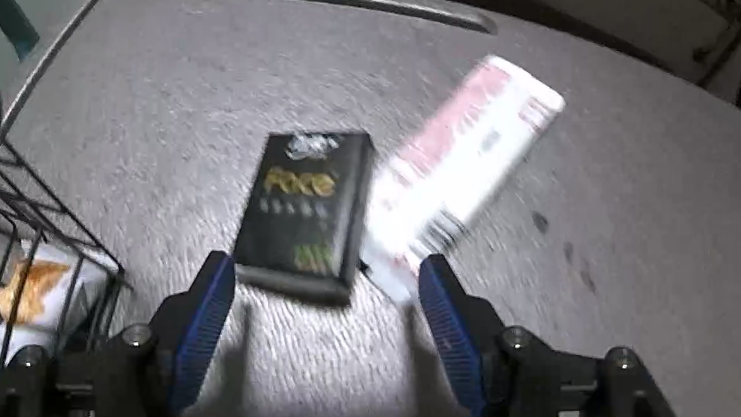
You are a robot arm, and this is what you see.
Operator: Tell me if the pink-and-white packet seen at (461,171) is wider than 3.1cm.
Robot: Yes.
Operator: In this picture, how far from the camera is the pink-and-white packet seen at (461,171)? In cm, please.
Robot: 16.2cm.
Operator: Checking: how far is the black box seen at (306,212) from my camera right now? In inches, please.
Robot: 5.5in.
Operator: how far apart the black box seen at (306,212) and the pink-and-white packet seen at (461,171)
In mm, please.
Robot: 72mm.
